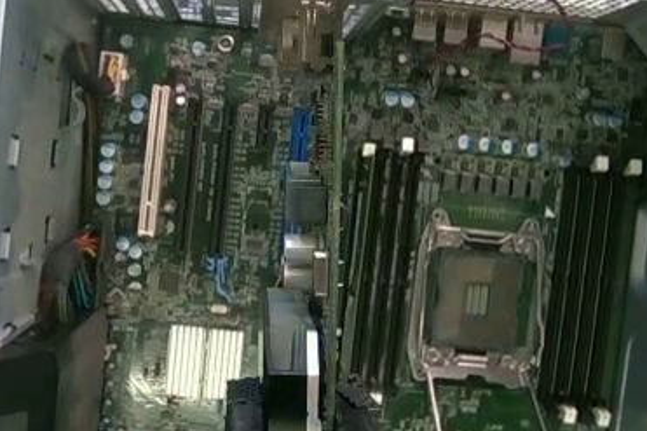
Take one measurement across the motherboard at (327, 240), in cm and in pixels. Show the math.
True size ≈ 30.6 cm
Edge pixels: (102, 232), (622, 251)
Size in pixels = √((622 - 102)² + (251 - 232)²) = 520 px
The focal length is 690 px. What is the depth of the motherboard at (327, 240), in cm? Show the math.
Depth = focal length · true size / size in pixels = 690 · 30.6 / 520 = 40.6 cm
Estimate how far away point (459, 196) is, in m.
0.406
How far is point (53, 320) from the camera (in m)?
0.331
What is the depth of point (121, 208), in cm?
39.8
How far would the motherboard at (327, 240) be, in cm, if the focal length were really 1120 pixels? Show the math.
Depth = focal length · true size / size in pixels = 1120 · 30.6 / 520 = 65.9 cm
